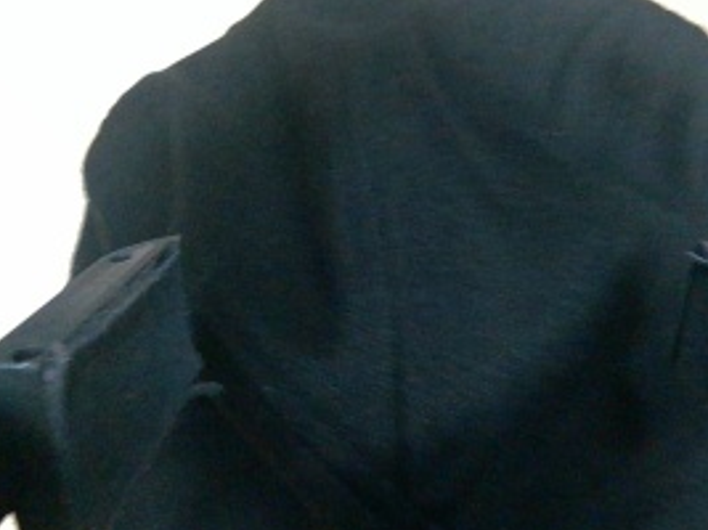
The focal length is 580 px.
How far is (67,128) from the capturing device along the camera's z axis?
0.748ft

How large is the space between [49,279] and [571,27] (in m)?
0.193

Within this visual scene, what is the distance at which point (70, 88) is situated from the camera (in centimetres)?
23.2

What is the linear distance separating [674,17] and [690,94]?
0.079ft

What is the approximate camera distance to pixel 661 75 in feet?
0.450

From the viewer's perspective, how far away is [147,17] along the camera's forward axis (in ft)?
0.780

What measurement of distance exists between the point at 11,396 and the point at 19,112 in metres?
0.206

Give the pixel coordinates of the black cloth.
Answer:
(457, 170)

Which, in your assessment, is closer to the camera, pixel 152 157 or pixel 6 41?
pixel 152 157

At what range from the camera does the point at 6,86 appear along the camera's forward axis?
0.233 metres

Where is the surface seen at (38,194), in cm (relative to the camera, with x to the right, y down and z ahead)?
(-11.9, -2.7, 22.2)

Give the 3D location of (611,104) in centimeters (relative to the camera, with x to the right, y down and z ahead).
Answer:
(6.0, -3.7, 13.0)

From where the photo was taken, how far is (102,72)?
233 millimetres

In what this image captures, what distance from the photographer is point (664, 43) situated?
14.3cm

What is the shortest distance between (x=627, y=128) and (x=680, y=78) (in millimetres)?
29

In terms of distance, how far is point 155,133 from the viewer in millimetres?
140
